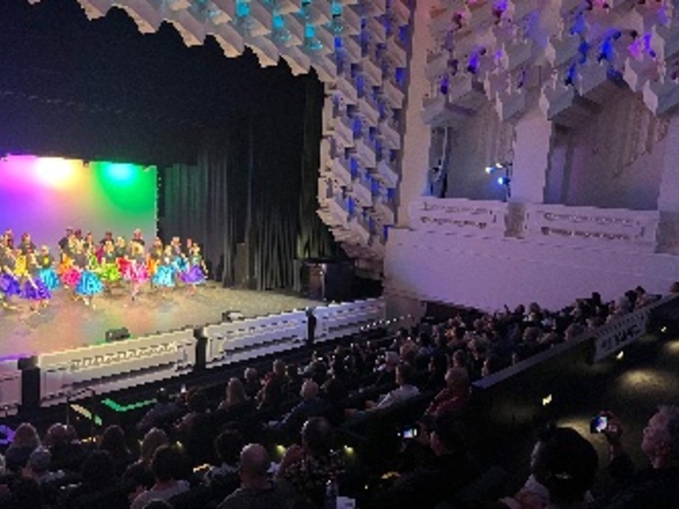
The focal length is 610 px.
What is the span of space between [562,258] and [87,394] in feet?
28.1

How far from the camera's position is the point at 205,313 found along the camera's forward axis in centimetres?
1182

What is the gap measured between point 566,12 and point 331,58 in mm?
4989

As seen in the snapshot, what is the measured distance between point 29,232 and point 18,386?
5833 mm

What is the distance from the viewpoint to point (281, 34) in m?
12.7

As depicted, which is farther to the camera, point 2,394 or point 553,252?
point 553,252

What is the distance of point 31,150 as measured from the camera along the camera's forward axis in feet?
35.8

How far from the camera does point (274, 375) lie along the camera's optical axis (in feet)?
19.8

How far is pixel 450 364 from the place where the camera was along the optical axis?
6089mm

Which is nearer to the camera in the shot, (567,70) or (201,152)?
(567,70)

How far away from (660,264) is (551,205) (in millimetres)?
2203

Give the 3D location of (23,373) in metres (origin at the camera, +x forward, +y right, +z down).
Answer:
(8.04, -4.15, 1.56)

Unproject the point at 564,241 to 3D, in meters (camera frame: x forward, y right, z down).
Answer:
(11.64, 4.26, -0.25)

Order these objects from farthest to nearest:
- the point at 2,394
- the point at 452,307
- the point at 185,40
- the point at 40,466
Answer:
the point at 452,307 > the point at 185,40 > the point at 2,394 > the point at 40,466

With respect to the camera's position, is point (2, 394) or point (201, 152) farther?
point (201, 152)

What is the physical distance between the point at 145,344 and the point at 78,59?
16.2 ft

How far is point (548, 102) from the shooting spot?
11.8 m

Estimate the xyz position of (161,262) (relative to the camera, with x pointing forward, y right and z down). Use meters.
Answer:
(13.05, -3.79, 0.17)

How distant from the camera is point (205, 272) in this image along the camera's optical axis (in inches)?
563

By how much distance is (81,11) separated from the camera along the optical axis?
10.1 metres

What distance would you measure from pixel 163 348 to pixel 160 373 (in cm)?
40

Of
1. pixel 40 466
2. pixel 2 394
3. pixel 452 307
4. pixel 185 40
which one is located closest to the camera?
pixel 40 466

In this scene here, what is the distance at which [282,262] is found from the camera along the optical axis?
50.6 ft
